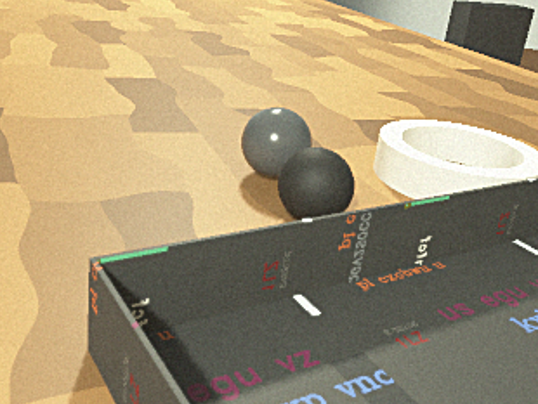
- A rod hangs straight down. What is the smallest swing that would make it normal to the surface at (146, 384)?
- roughly 90 deg
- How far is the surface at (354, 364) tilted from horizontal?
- roughly 0 deg
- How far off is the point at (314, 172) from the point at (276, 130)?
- roughly 0.057 m
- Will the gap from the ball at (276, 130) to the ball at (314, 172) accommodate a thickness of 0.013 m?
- yes
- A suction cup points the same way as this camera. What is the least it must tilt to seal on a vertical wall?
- roughly 25 deg
